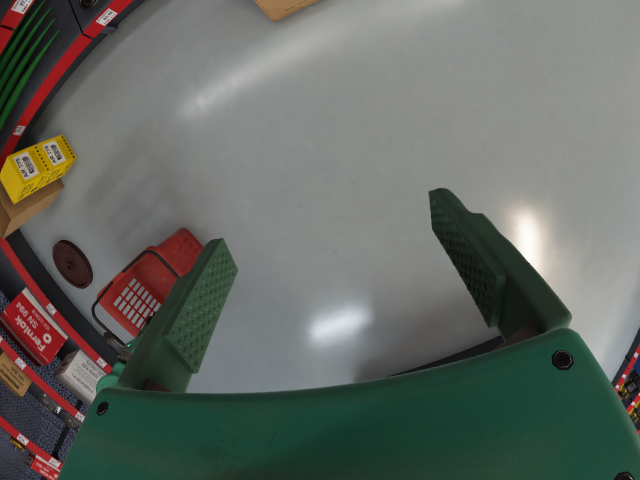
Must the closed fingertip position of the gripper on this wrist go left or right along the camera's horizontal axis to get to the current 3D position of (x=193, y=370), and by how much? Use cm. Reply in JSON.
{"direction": "left", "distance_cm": 5.1}

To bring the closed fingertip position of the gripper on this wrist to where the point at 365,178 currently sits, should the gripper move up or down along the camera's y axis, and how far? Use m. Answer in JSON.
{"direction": "up", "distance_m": 0.178}

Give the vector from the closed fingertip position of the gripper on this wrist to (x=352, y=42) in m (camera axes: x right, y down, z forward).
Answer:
(0.083, -0.520, 0.516)

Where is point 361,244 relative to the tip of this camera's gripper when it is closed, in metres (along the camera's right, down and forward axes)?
(0.133, 0.018, 0.820)

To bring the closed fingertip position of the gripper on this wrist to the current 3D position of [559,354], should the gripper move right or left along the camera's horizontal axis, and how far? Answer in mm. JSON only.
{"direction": "right", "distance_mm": 36}

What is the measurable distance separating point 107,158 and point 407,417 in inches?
44.51

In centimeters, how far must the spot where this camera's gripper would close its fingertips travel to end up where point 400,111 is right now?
73.6

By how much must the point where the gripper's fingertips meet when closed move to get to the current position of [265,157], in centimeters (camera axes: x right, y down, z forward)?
(-16.2, -23.7, 68.4)

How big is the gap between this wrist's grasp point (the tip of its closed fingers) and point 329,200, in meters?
0.756

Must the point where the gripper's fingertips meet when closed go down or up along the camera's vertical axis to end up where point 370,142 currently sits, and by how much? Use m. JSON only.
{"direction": "up", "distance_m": 0.273}

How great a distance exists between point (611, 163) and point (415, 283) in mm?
991

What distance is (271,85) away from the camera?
2.383 feet

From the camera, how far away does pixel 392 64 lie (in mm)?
687

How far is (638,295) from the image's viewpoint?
3.636 feet

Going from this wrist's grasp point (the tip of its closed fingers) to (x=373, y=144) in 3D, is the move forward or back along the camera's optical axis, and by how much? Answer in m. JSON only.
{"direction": "forward", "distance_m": 0.657}

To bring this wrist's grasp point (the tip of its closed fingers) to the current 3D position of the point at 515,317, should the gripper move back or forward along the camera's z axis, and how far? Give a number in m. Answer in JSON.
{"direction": "back", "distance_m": 0.077}

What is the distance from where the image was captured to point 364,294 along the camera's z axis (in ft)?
3.512

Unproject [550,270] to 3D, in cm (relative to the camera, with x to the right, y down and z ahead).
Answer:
(99.6, 13.2, 100.8)

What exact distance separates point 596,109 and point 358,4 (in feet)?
3.000

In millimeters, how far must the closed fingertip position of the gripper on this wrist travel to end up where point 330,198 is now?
754
